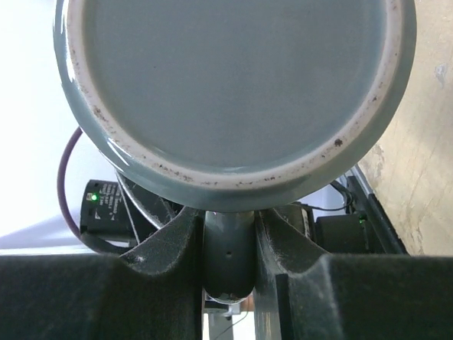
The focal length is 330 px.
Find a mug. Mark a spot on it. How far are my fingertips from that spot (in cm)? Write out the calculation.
Where the fingertips would meet: pixel (229, 195), depth ~ 15.0 cm
Mug: pixel (235, 72), depth ~ 9.4 cm
Ahead = object depth - fingertip depth = 9.4 - 15.0 = -5.6 cm
Right of the fingertips ~ 0.2 cm
Down from the fingertips ~ -4.0 cm
Distance = sqrt(ahead**2 + right**2 + down**2) = sqrt((-5.6)**2 + 0.2**2 + (-4.0)**2) = 6.9 cm
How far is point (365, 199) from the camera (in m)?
0.43
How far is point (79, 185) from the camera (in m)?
0.76
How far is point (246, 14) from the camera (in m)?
0.09
